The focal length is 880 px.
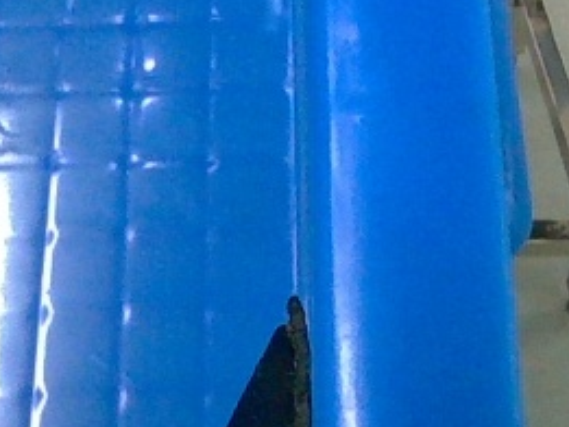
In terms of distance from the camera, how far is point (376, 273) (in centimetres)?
7.0

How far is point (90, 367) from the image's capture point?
22.4cm

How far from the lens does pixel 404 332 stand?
7.0 centimetres

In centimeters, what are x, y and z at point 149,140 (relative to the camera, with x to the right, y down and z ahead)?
(-3.7, -2.0, 23.9)

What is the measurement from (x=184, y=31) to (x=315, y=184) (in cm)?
18.5

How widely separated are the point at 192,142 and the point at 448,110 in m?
0.171

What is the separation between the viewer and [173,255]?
0.758 feet

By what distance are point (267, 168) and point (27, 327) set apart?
7.5 cm

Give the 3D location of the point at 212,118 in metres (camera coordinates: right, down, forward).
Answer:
(-0.020, -0.026, 0.240)

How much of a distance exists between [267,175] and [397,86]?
16.6 centimetres

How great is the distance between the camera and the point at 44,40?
25.0 centimetres

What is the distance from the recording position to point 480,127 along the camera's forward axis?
0.072m

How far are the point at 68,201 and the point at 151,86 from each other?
1.56 inches

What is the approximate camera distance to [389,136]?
0.072m

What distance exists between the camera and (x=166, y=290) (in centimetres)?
22.9

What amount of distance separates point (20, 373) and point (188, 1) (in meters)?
0.113

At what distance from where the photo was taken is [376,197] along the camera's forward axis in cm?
7.1

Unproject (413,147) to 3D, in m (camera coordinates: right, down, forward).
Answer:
(0.011, -0.006, 0.072)

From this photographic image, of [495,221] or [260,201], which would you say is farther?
[260,201]

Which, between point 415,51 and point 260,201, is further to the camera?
point 260,201

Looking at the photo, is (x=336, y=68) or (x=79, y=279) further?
(x=79, y=279)
